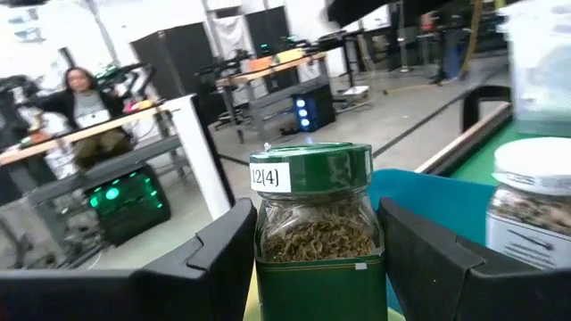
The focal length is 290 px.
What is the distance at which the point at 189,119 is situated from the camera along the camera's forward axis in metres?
1.471

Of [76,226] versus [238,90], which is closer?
[76,226]

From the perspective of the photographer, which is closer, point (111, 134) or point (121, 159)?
point (121, 159)

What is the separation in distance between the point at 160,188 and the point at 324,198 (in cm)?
241.7

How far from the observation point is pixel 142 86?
2622 millimetres

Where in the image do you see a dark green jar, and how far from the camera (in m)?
(312, 223), 0.095 m

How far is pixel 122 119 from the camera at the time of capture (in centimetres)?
216.7

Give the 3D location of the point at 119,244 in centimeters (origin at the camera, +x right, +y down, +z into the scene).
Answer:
(-128.8, 62.5, 219.2)

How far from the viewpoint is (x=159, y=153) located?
2.347 m

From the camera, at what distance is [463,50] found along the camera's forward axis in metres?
3.747

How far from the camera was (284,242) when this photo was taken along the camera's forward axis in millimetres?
95

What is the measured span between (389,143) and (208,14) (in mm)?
2837

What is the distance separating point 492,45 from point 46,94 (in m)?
5.066

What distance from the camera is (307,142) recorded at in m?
3.149

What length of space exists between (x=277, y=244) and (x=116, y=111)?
104.89 inches

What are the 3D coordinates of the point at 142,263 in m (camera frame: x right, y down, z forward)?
(-0.959, 0.659, 1.882)

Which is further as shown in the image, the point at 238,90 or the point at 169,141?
the point at 238,90

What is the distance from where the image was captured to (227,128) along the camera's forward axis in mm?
4475
